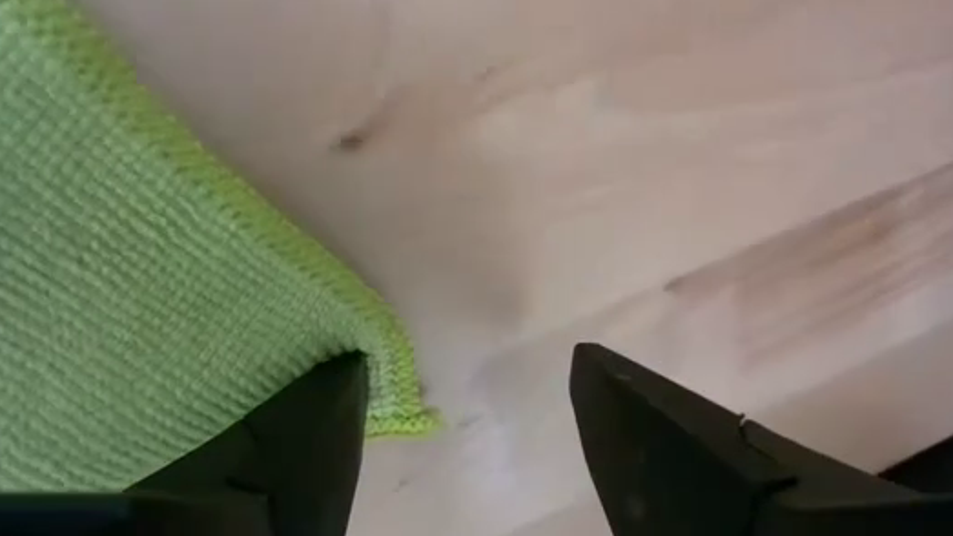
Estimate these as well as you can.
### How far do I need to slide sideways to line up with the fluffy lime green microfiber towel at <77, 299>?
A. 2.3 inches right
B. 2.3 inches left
B

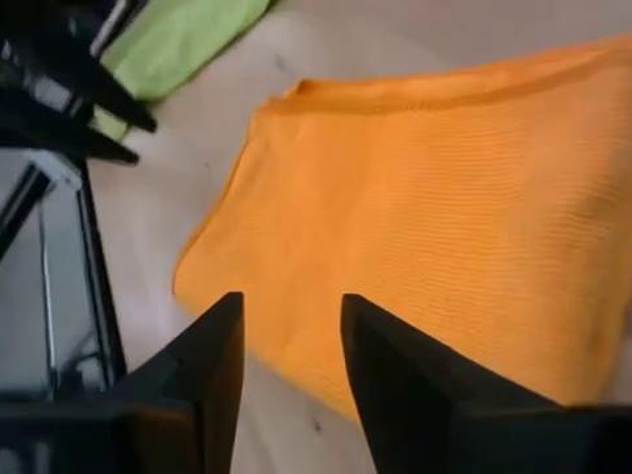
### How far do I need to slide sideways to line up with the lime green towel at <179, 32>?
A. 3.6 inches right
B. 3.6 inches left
B

